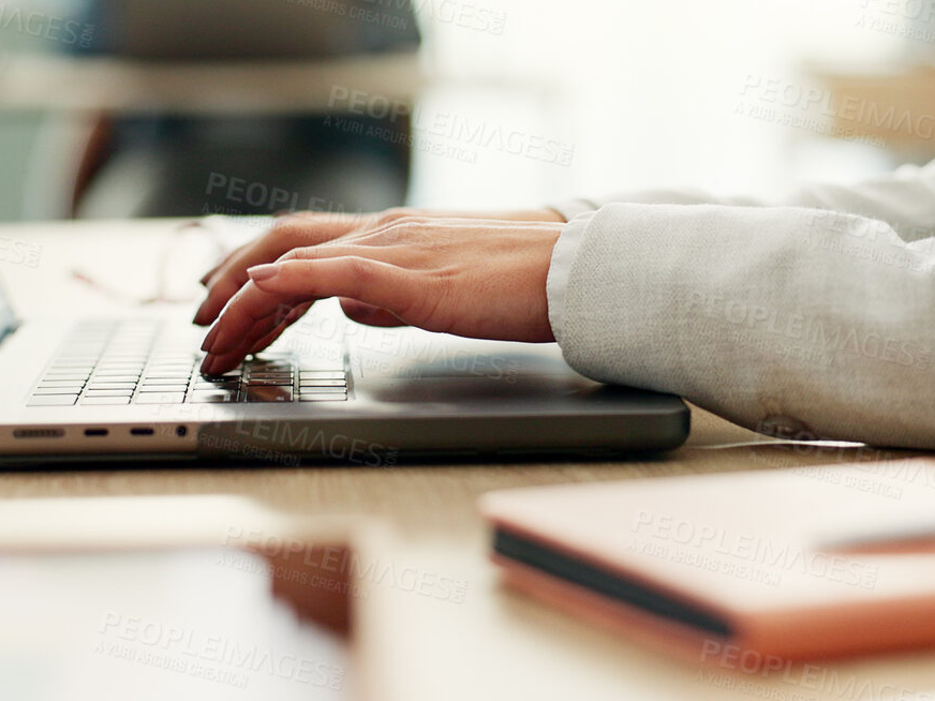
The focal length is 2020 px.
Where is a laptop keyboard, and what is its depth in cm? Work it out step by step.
Position in the image: (178, 371)
Edge pixels: (48, 367), (349, 375)
Size in the image = √((349 - 48)² + (375 - 367)²) = 301 px
Actual size ≈ 10.6 cm
Depth = focal length × actual size / size in the image = 2020 × 10.6 / 301 = 71.1 cm
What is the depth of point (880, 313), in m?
0.617
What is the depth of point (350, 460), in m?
0.636
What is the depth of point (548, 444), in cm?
62.8
